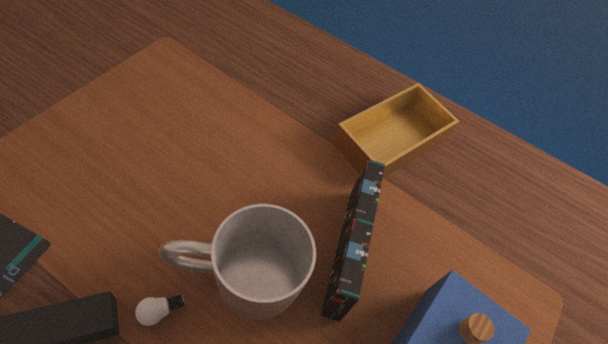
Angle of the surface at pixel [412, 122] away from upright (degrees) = 90
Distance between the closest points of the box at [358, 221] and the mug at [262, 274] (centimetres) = 1.9
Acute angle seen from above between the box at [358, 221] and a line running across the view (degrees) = 75
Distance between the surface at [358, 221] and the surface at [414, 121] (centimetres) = 18.7
